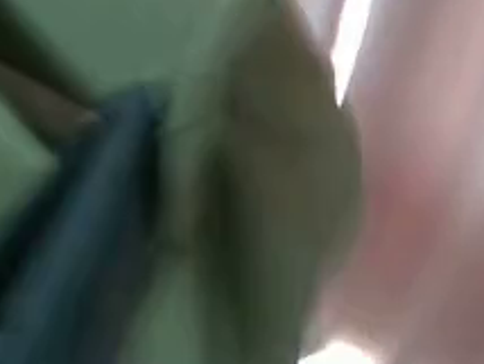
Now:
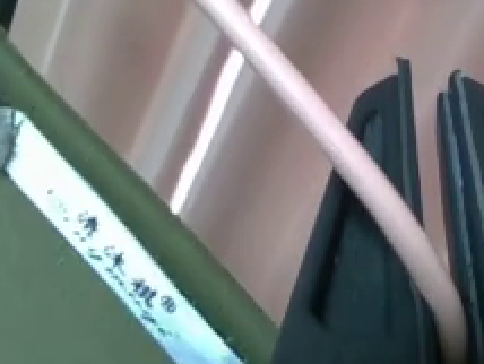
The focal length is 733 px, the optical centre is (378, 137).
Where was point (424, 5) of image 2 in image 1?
out of view
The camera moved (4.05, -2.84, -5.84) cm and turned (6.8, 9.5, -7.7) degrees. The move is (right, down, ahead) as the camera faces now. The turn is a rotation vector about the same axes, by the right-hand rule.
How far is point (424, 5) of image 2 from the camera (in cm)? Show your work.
Match in image 1: out of view, so can't triangulate
Depth ≈ 64.4 cm
